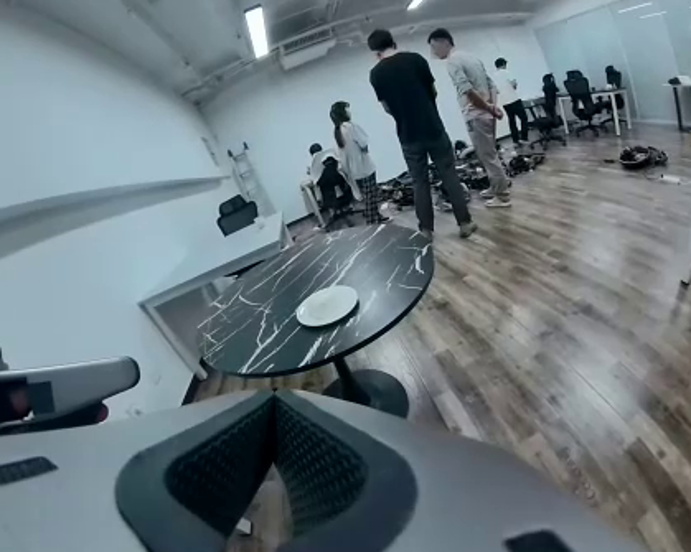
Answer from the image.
1. From the camera, how far is the tabletop at pixel (261,305)?
(1) 0.41 m
(2) 0.73 m
(2) 0.73 m
2. checking depth order, the surface at (111,269) or the surface at (246,117) nearer the camera?
(1) the surface at (246,117)
(2) the surface at (111,269)
(2) the surface at (111,269)
3. how much further is the surface at (281,147) than the surface at (455,185) from the cam
(1) 1.11 m
(2) 0.54 m
(3) 2.30 m
(4) 4.73 m
(3) 2.30 m
4. Looking at this photo, what's the depth of the surface at (109,374)?
(1) 0.23 m
(2) 0.11 m
(3) 0.48 m
(2) 0.11 m
5. How far apart, point to point, are the surface at (455,185) and the tabletop at pixel (261,305)?
(1) 1.05 m
(2) 1.97 m
(2) 1.97 m
